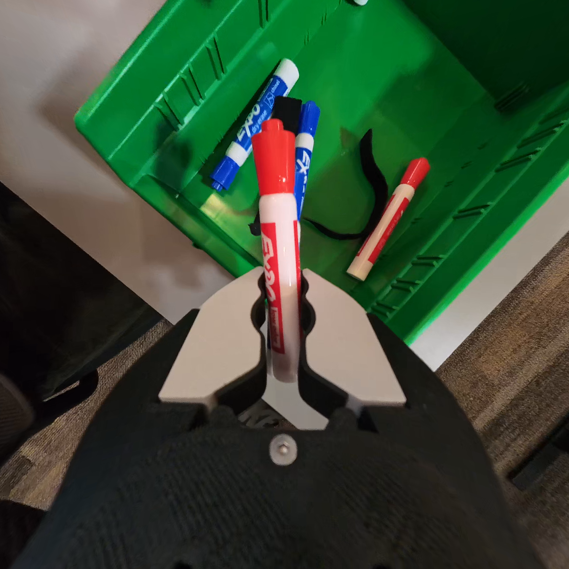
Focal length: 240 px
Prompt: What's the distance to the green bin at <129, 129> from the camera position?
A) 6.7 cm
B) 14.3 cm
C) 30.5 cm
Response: B) 14.3 cm

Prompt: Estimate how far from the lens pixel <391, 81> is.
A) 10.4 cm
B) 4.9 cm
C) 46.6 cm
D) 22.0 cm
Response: D) 22.0 cm

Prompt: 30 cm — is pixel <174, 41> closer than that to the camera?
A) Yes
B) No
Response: A) Yes

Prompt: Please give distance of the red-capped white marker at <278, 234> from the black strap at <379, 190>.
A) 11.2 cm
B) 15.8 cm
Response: B) 15.8 cm

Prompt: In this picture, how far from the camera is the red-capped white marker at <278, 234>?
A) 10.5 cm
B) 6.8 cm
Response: A) 10.5 cm

